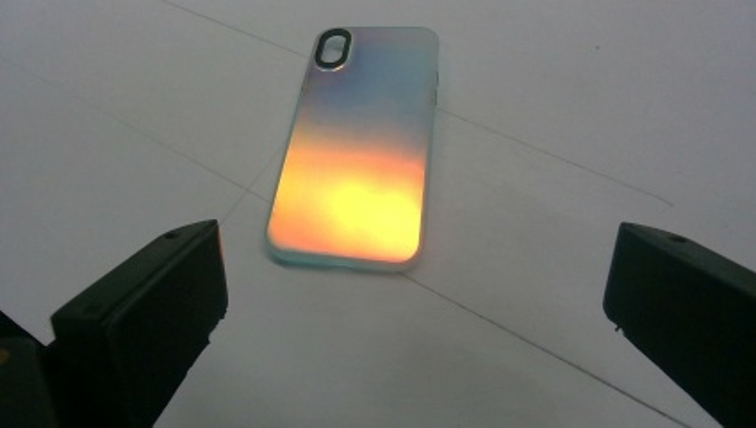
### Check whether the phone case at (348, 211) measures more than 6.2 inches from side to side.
No

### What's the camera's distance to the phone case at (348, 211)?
19.0 centimeters

